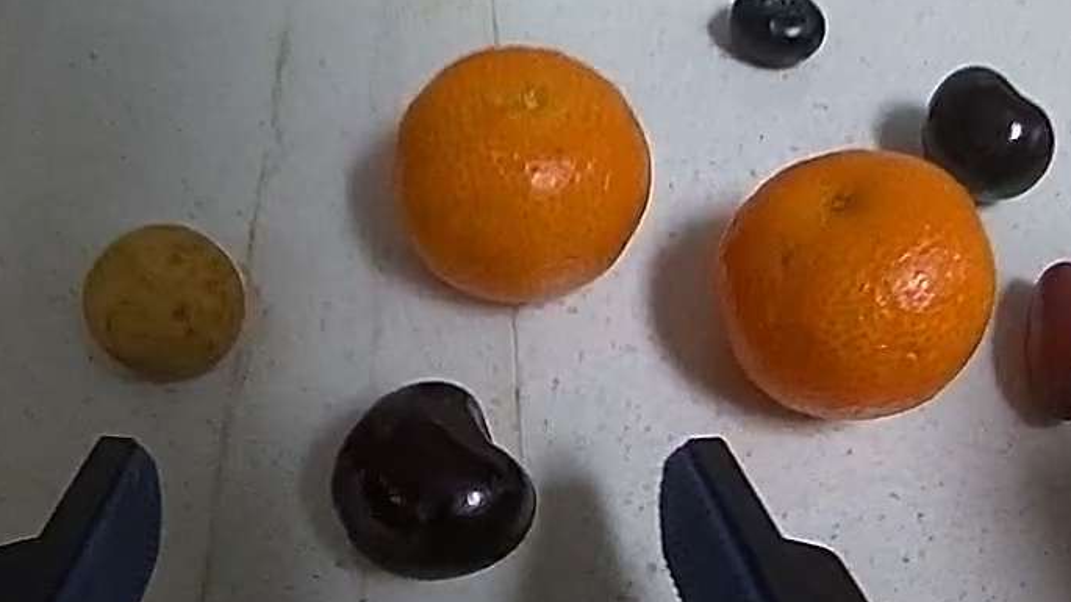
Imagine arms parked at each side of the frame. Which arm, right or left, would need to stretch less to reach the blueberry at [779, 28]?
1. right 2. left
1
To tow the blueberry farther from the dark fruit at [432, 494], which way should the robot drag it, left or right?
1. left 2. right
2
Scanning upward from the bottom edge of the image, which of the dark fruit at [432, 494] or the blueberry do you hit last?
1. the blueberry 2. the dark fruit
1
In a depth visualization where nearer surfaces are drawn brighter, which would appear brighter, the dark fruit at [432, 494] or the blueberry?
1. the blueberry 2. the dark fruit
2
